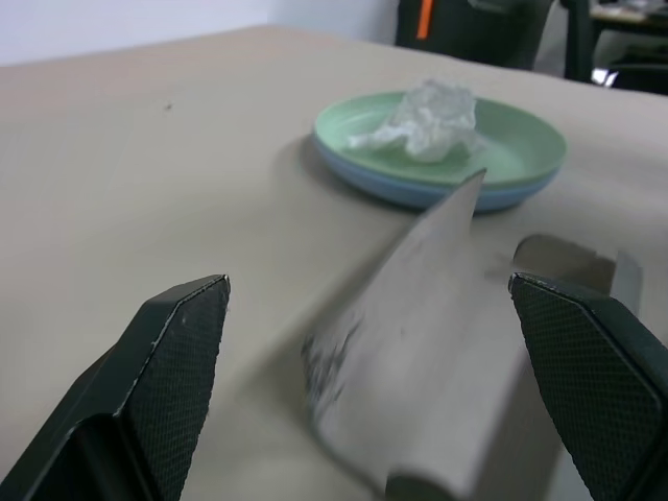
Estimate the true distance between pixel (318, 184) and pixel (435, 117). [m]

0.093

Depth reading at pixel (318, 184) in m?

0.292

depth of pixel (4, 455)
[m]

0.127

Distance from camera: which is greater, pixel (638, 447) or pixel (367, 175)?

pixel (367, 175)

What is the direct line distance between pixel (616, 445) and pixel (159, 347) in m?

0.075

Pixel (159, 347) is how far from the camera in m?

0.067

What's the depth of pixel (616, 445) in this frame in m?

0.065

